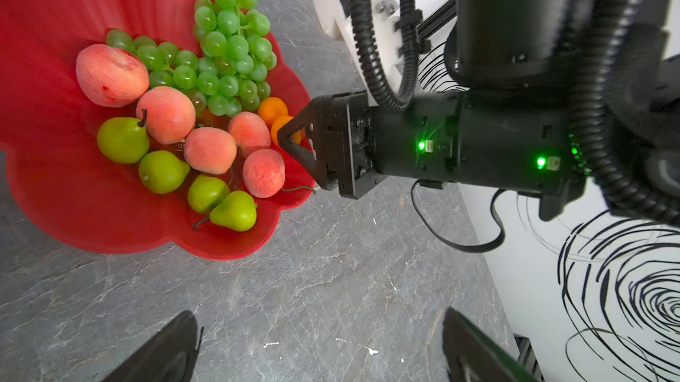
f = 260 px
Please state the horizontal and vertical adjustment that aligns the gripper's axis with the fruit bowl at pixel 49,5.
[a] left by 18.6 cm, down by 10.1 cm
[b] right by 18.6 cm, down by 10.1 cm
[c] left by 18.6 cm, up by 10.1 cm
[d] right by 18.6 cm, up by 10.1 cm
c
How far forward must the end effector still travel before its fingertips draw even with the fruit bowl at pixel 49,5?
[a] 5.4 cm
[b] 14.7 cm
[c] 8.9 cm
b
